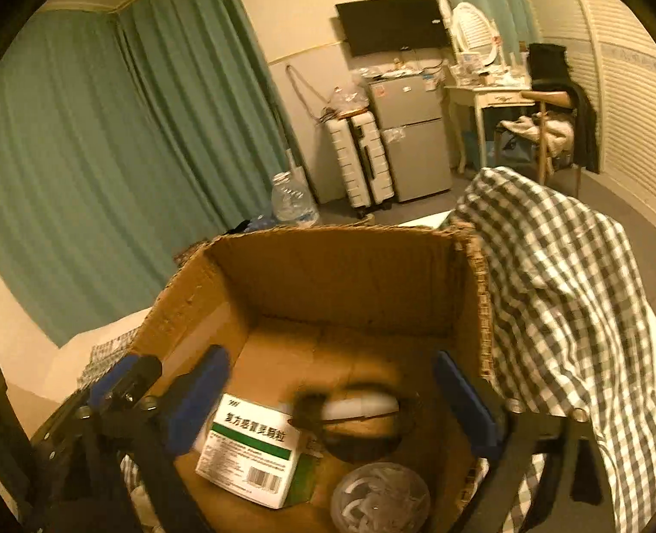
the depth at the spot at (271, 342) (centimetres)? Somewhere near 33.5 centimetres.
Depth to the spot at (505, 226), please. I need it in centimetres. Estimated at 21.8 centimetres.
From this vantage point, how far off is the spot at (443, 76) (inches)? 53.9 inches.
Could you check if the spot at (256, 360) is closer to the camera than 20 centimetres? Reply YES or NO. NO.
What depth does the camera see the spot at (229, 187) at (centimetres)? 195.5 centimetres or so.
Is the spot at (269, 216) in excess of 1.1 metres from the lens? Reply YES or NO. YES.
